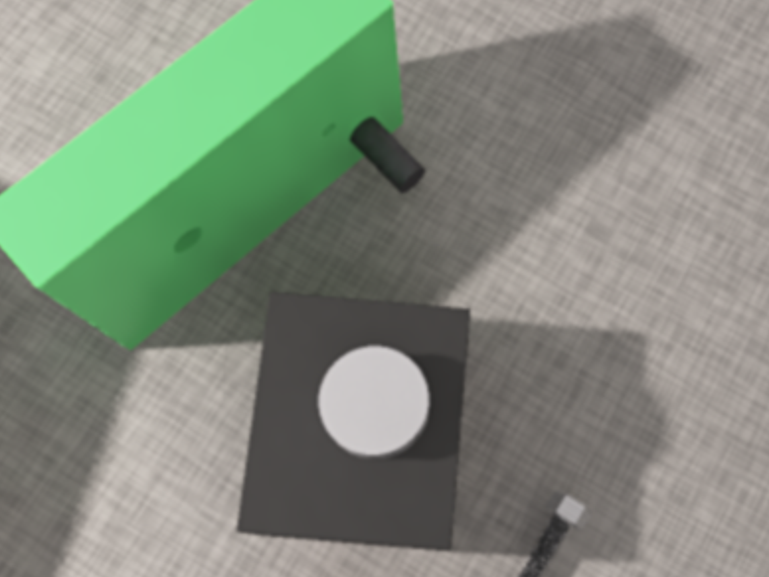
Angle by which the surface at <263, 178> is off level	90 deg
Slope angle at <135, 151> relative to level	0 deg
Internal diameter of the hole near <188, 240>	11mm
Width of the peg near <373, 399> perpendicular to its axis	31mm
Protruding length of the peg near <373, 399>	12mm
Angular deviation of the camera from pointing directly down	16 deg
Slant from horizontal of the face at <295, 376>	0 deg
